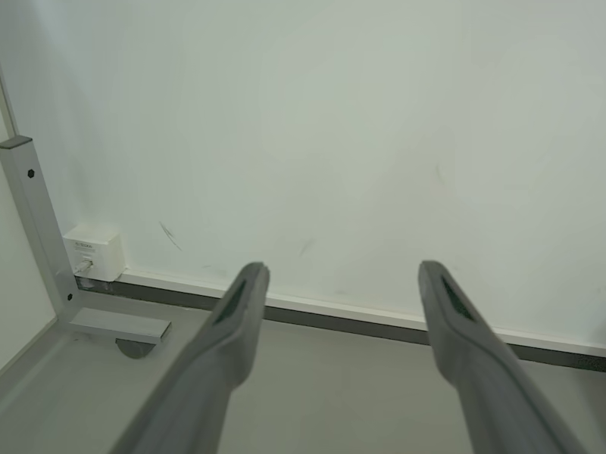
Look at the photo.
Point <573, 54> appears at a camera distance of four hundred eighty millimetres.
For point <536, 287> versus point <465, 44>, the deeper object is point <536, 287>.
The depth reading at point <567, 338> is seven hundred six millimetres.
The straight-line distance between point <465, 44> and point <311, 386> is six hundred twelve millimetres.
